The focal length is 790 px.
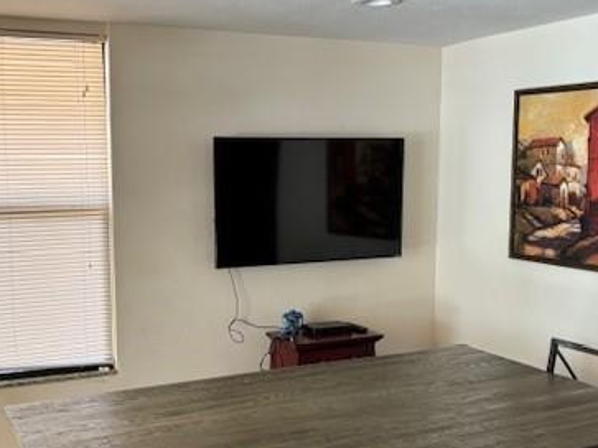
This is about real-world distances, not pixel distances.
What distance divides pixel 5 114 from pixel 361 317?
7.05ft

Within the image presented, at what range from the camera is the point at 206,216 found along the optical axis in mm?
3929

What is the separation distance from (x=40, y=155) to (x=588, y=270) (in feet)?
8.37

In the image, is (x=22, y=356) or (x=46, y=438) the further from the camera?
(x=22, y=356)

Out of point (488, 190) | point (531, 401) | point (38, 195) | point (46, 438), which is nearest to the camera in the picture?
point (46, 438)

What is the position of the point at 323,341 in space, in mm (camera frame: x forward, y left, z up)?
(3793, -118, -571)

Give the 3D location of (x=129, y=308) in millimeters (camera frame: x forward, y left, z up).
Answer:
(3767, 823, -411)

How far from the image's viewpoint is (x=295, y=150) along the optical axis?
4.04m

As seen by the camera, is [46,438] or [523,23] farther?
[523,23]

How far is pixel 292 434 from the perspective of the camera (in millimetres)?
2227

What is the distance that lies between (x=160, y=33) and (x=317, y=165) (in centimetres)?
102

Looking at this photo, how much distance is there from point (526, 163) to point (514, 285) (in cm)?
62

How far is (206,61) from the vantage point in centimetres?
389

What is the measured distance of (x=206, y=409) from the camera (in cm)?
244

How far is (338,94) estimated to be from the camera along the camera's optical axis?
424cm

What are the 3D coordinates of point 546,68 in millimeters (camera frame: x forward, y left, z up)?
(3850, -1163, 730)

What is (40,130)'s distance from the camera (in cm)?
356

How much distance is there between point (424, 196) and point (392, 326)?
76 centimetres

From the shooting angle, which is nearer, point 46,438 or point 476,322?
point 46,438

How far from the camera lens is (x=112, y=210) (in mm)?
3708

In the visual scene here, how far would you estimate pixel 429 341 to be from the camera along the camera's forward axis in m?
4.65

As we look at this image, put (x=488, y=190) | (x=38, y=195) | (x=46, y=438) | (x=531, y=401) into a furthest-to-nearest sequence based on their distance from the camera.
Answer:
(x=488, y=190)
(x=38, y=195)
(x=531, y=401)
(x=46, y=438)

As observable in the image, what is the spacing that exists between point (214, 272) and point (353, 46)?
141 cm
